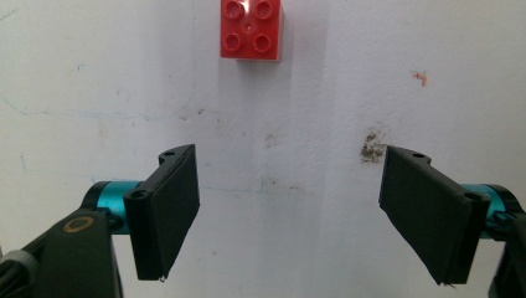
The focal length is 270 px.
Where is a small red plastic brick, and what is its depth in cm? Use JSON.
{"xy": [251, 30], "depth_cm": 14.1}
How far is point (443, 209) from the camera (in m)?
0.07
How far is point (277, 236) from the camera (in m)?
0.22
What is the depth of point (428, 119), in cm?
18.1
